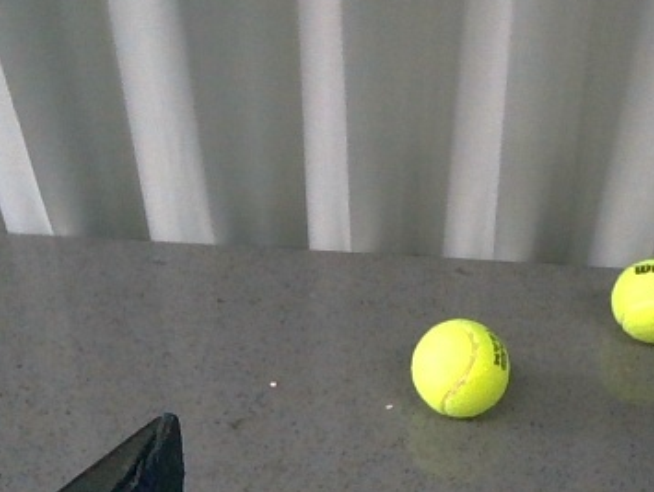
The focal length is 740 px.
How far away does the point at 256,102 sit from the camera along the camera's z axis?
69.2 centimetres

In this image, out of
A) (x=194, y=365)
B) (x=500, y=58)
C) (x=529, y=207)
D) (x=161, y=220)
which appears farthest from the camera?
(x=161, y=220)

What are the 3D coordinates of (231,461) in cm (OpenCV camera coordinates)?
(-6.1, 13.8, 47.0)

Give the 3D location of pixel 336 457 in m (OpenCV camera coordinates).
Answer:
(0.006, 0.137, 0.470)

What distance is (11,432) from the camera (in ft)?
1.647

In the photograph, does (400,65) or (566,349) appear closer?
(566,349)

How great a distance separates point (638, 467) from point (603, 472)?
0.082 ft

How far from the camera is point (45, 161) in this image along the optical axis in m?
0.717

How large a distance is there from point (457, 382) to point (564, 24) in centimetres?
31.9

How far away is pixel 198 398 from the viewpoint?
1.734 feet

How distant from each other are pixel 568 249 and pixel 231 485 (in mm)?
425

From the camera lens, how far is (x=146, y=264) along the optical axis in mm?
708

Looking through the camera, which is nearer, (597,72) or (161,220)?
(597,72)

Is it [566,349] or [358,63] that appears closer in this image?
[566,349]

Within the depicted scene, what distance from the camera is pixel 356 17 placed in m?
0.606

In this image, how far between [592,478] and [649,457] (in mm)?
48

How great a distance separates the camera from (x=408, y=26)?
24.64 inches

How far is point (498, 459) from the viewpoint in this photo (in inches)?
18.27

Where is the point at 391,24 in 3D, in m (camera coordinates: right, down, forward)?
(0.055, -0.183, 0.622)

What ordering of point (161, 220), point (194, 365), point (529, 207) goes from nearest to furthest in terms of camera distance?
point (194, 365) → point (529, 207) → point (161, 220)

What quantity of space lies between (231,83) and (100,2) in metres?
0.123

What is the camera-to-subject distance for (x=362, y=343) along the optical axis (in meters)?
0.587

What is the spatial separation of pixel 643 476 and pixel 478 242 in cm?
30.4
